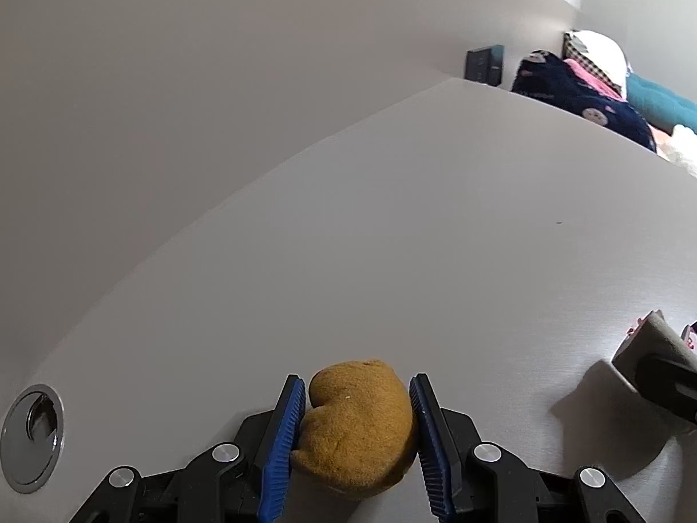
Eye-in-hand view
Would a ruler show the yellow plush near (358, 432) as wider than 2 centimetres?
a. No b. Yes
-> b.
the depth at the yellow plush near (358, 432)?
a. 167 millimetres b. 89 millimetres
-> b.
